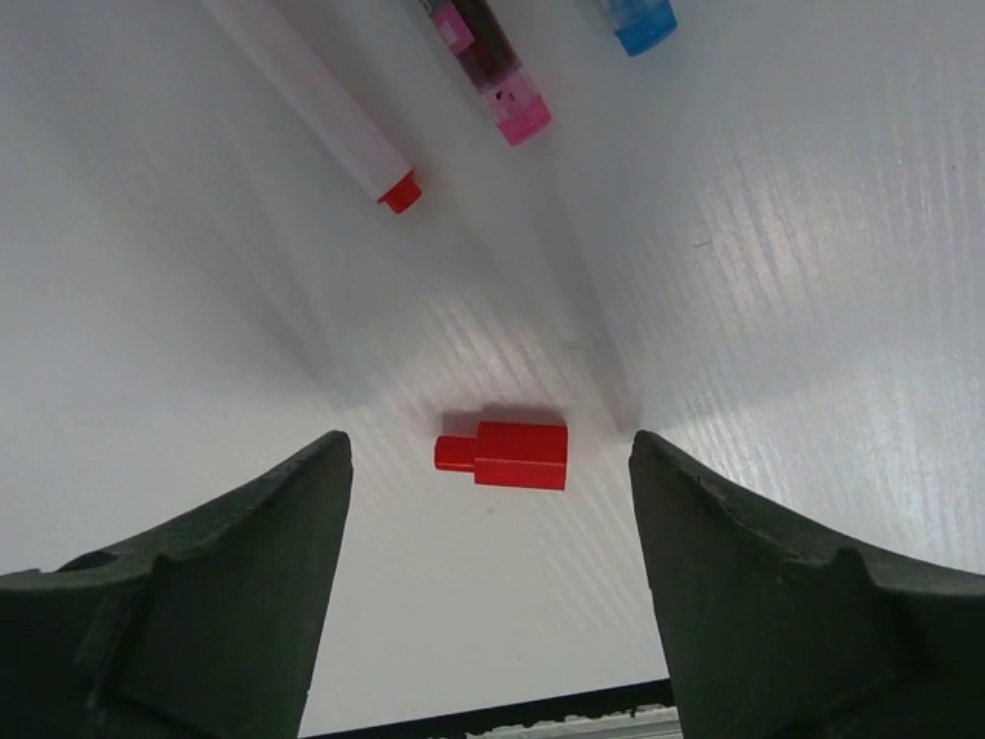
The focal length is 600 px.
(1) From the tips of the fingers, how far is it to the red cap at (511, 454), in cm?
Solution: 0.7 centimetres
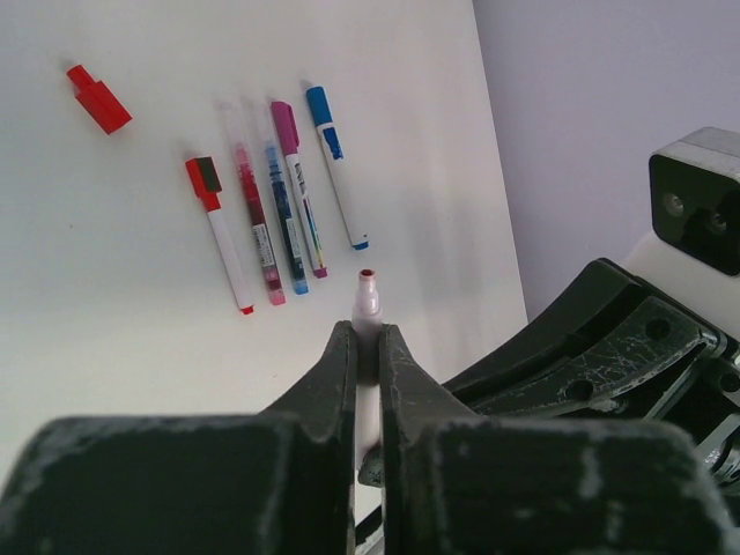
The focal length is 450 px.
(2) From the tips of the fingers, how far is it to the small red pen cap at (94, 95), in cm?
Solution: 20.3 centimetres
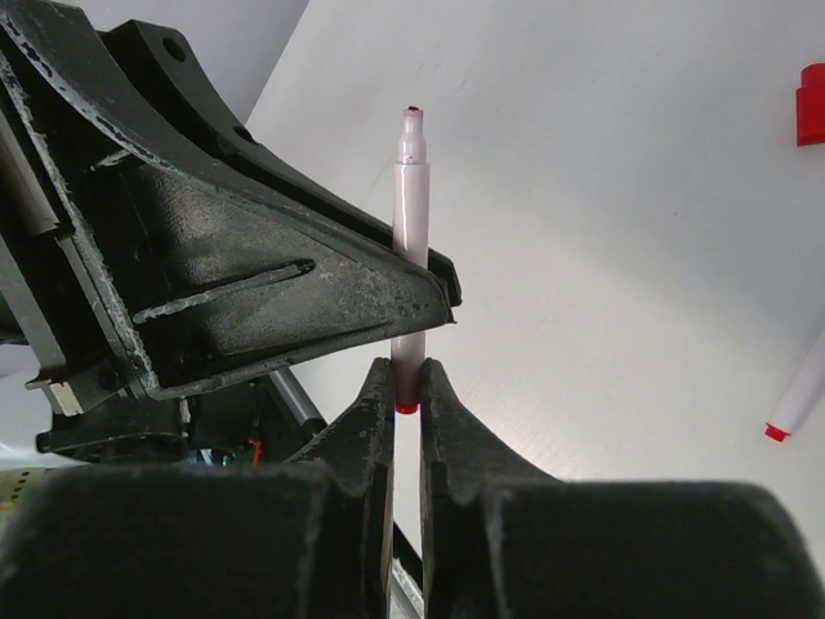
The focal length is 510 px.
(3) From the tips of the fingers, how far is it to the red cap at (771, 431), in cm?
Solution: 17.1 centimetres
